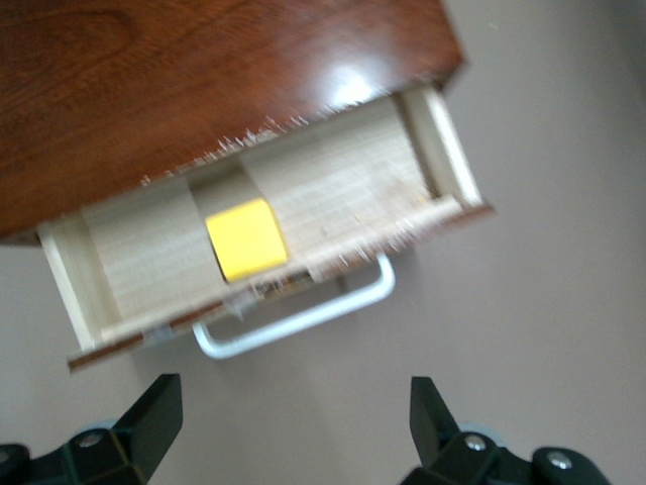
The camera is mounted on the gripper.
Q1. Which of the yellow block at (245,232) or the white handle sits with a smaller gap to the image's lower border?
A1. The white handle.

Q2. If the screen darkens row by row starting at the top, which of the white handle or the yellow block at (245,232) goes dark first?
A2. The yellow block.

